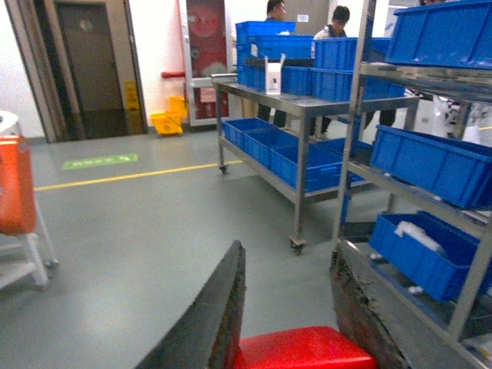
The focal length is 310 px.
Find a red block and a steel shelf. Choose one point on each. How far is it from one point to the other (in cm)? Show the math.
Red block: at (303, 350), depth ≈ 7.1 cm
Steel shelf: at (355, 115), depth ≈ 131.2 cm
Gap in the image plane ≈ 56.2 cm
Depth gap = 131.2 - 7.1 = 124.1 cm
Total distance = √(gap in the image plane² + depth gap²) = √(56.2² + 124.1²) = 136.2 cm
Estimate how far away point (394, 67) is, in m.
1.09
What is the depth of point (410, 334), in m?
0.06
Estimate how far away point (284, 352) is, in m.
0.07
